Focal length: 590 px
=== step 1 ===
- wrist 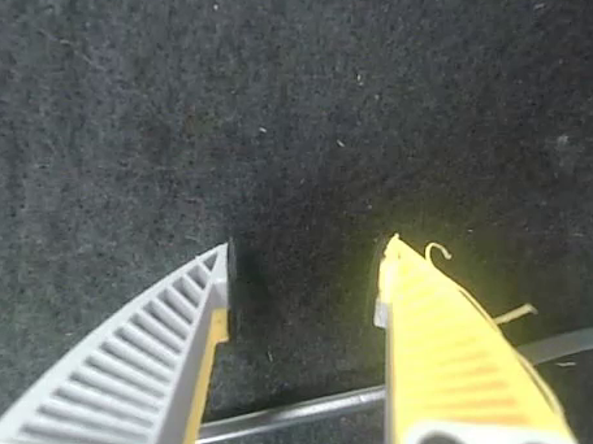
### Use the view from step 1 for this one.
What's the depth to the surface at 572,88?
about 11.9 cm

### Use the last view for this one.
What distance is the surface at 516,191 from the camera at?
about 12.4 cm

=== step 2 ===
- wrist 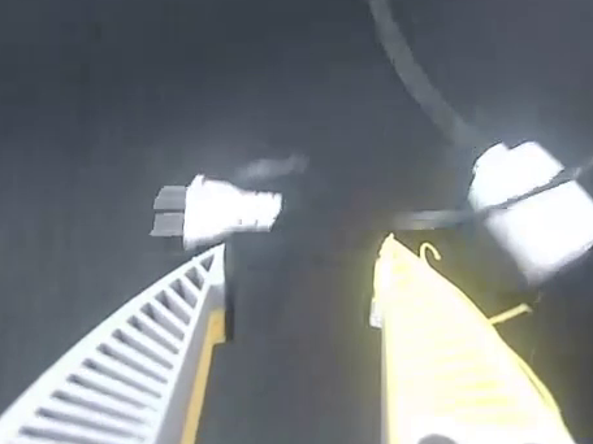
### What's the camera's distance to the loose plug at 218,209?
about 28.6 cm

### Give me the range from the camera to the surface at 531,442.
about 8.0 cm

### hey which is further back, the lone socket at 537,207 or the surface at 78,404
the lone socket at 537,207

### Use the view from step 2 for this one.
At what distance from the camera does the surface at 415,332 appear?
about 10.6 cm

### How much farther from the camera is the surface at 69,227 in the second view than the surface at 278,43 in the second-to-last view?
17.2 cm

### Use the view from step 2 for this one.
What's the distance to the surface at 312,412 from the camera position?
about 23.9 cm

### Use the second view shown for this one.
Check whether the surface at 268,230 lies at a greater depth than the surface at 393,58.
no

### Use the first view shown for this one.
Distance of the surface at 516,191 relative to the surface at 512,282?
about 2.0 cm

